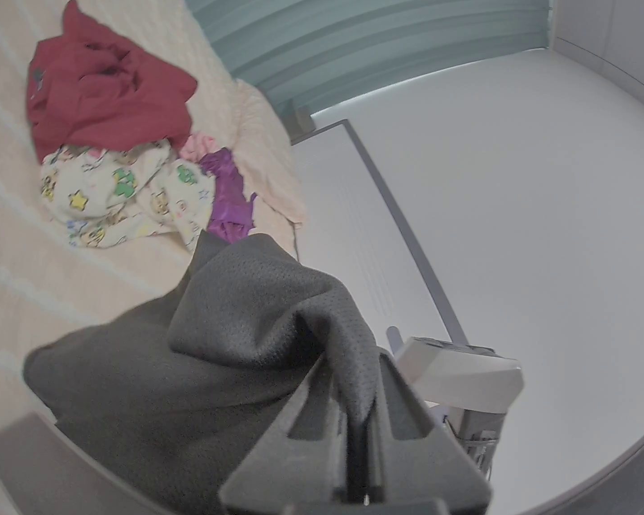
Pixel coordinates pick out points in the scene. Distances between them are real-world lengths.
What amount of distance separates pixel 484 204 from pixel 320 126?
3.561 ft

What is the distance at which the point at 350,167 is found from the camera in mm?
1013

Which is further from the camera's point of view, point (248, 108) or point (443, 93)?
point (443, 93)

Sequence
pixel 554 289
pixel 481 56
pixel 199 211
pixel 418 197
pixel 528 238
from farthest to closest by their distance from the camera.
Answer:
pixel 481 56, pixel 418 197, pixel 528 238, pixel 554 289, pixel 199 211

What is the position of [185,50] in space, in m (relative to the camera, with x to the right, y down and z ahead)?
(-0.492, -0.669, 0.546)

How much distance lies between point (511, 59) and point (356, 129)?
1.494m

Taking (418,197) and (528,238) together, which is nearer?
(528,238)

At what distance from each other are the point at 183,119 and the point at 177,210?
0.150 metres

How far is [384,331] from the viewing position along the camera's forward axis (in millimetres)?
654

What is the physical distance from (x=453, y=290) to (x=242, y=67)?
1616mm

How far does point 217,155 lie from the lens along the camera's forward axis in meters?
0.469

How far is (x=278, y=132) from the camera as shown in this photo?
40.47 inches

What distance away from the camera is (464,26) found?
930 mm

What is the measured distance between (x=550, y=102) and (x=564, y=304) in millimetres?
1214

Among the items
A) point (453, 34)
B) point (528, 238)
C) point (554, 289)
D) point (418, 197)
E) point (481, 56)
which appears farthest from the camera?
point (481, 56)

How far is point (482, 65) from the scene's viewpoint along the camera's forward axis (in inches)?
43.01

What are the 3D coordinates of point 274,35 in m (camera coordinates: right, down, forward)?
(-0.325, -1.256, 0.982)

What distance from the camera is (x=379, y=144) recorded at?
1.044 metres

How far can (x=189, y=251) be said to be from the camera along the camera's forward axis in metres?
0.421

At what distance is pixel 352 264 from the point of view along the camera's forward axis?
79.4cm

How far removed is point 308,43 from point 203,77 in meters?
0.846

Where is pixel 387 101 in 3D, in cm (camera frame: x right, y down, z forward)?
(38.7, -97.3, 121.8)

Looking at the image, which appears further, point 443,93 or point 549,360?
point 443,93
